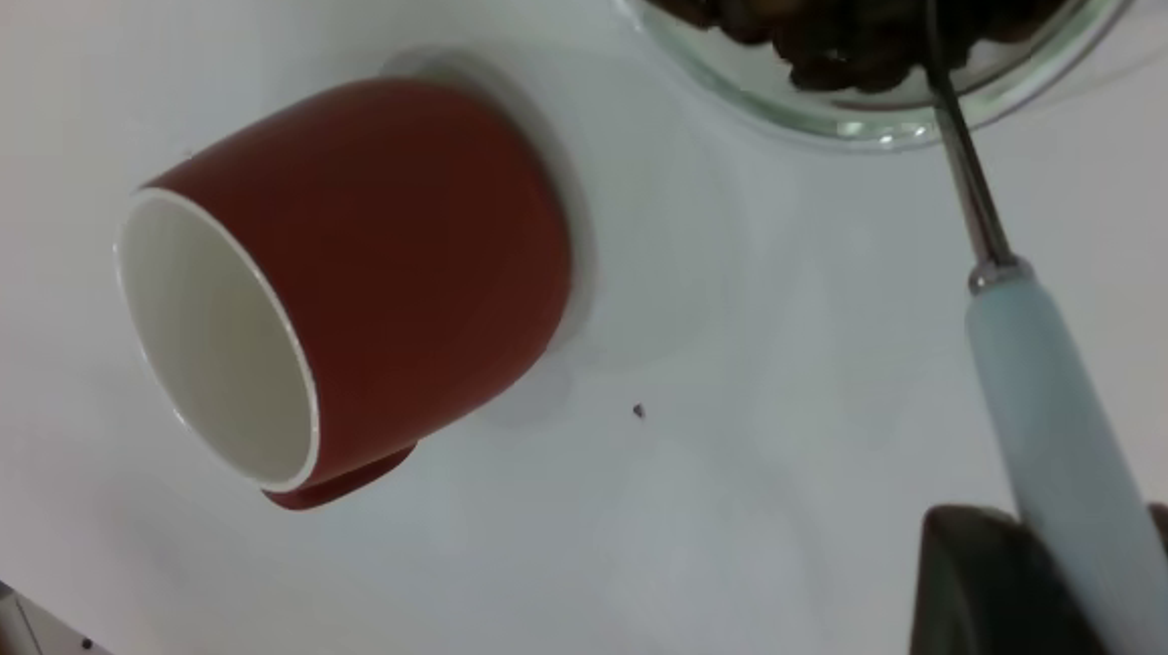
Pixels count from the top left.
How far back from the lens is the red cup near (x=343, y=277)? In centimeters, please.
Roughly 27 cm.
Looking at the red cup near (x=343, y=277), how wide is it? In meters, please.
Roughly 0.11 m.
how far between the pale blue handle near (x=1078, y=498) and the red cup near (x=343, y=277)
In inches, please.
Roughly 7 in.
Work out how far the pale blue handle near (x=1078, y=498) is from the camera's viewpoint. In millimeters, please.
Roughly 116 mm.
